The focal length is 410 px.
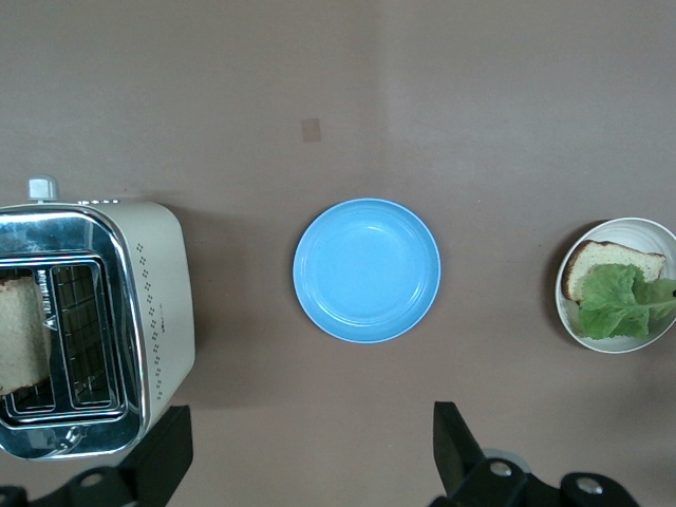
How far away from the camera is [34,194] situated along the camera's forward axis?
0.41 meters

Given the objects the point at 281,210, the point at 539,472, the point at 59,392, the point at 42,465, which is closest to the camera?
the point at 59,392

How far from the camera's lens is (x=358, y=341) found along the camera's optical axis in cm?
56.8

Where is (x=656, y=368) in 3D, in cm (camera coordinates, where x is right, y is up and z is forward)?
(48.6, -17.0, 62.6)

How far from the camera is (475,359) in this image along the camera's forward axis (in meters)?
0.60

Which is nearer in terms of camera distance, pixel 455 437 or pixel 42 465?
pixel 455 437

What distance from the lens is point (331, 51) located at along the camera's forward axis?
20.64 inches

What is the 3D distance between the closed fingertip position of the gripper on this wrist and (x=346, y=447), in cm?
50.2

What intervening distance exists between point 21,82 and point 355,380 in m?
0.58

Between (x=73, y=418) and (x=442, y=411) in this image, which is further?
(x=73, y=418)

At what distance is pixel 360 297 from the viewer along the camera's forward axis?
0.57 meters

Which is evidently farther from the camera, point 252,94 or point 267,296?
point 267,296

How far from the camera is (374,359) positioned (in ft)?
1.95

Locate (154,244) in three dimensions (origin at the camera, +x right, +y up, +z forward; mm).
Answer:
(-202, 15, 441)

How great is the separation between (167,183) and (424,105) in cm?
35.5

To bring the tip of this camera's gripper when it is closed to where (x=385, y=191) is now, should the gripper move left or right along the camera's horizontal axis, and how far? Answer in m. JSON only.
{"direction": "right", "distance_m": 0.069}

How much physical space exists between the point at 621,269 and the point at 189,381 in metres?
0.63

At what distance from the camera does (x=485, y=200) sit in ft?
1.86

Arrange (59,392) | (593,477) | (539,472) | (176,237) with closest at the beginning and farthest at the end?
(593,477) < (59,392) < (176,237) < (539,472)

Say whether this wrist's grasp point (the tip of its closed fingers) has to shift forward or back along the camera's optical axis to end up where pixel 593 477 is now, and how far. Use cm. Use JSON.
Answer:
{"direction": "back", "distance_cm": 6.8}

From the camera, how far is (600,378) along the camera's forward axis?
0.62m

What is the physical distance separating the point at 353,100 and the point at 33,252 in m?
0.39

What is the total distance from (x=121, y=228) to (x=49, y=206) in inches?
2.43

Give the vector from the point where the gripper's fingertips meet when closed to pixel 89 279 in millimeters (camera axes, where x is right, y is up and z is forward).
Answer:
(-242, 41, 241)

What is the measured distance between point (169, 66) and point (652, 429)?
88.6 cm

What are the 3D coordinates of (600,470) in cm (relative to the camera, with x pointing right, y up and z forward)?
(41.3, -34.0, 64.8)

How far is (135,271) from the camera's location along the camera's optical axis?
0.39 m
